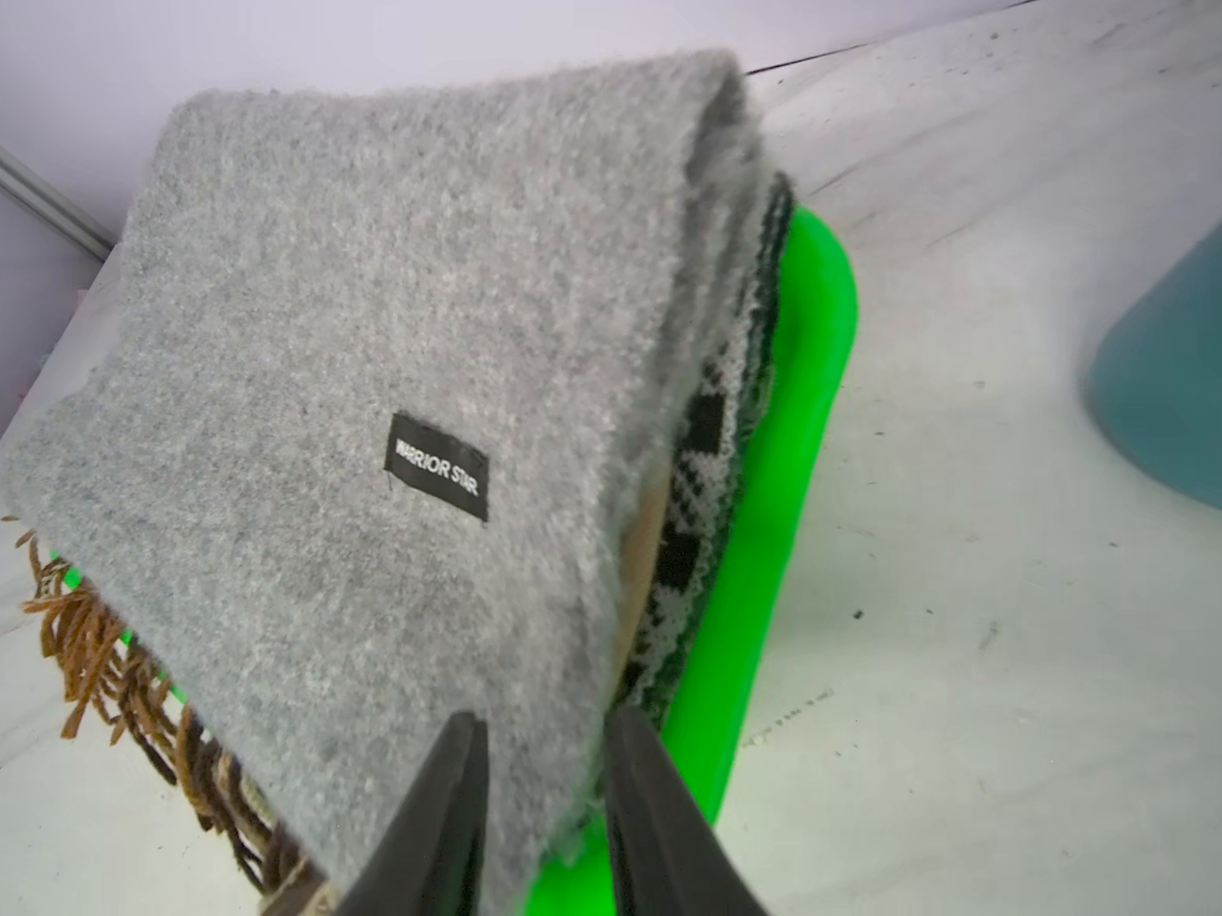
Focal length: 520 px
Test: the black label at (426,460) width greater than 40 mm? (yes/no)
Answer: no
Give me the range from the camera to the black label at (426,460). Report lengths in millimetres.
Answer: 155 mm
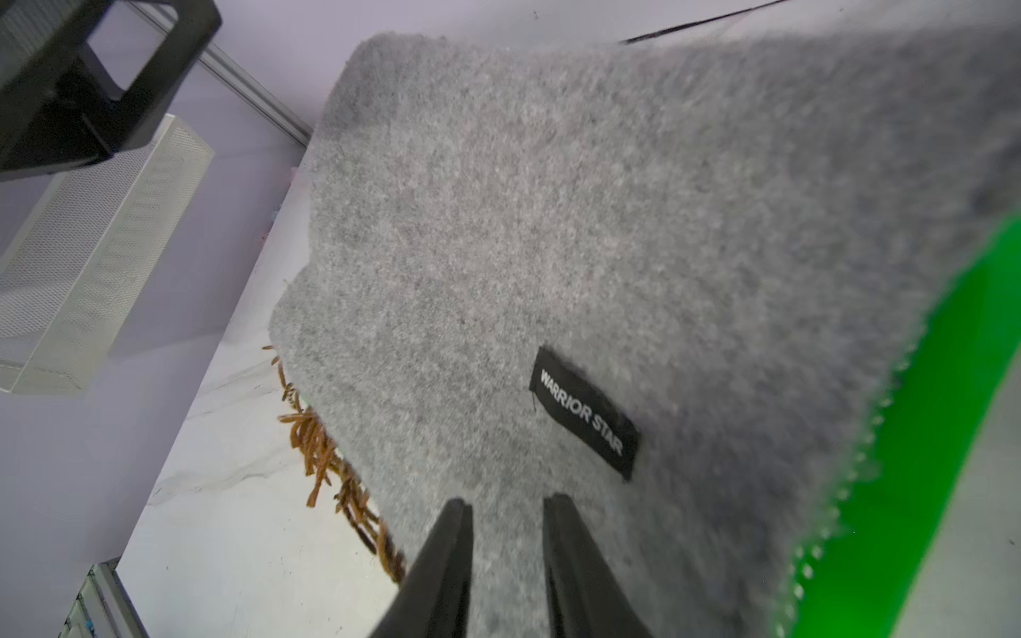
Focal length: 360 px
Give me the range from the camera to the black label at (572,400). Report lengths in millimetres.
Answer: 125 mm
